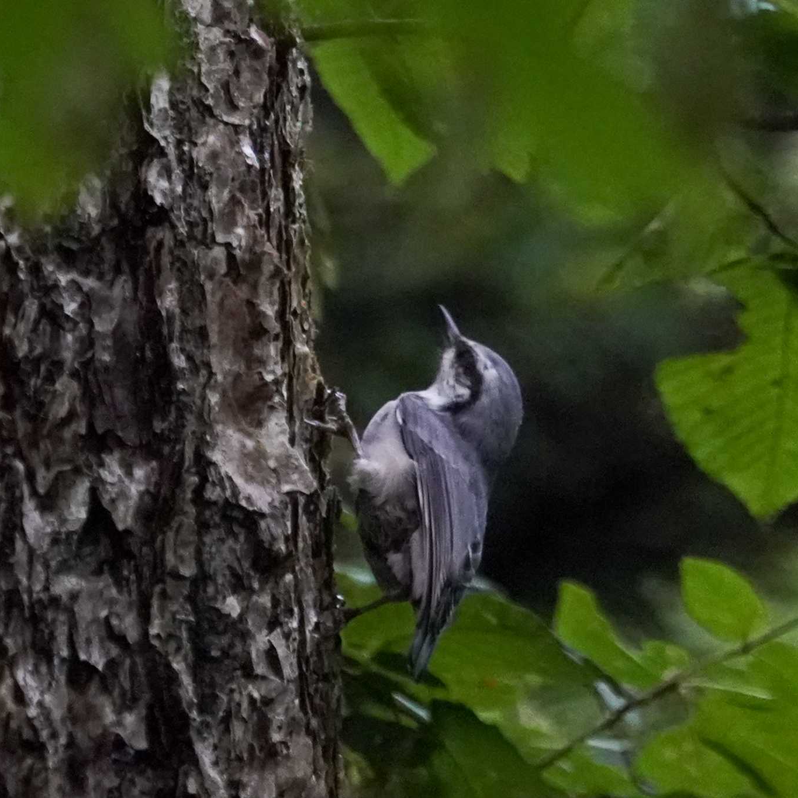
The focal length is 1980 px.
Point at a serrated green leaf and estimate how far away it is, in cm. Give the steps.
Location: (769, 399)
Opposite edges: (764, 267), (773, 511)
Size in the image = sqrt((773 - 764)^2 + (511 - 267)^2) = 244 px
True size ≈ 8.3 cm
Distance = focal length * true size / size in the image = 1980 * 8.3 / 244 = 67.4 cm
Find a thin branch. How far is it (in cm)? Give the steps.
Location: (668, 687)
Opposite edges: (536, 763), (797, 618)
Size in the image = sqrt((797 - 536)^2 + (763 - 618)^2) = 299 px
True size ≈ 9.6 cm
Distance = focal length * true size / size in the image = 1980 * 9.6 / 299 = 63.6 cm
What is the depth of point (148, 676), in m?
0.550
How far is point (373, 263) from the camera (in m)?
0.989
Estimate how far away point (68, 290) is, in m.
0.544
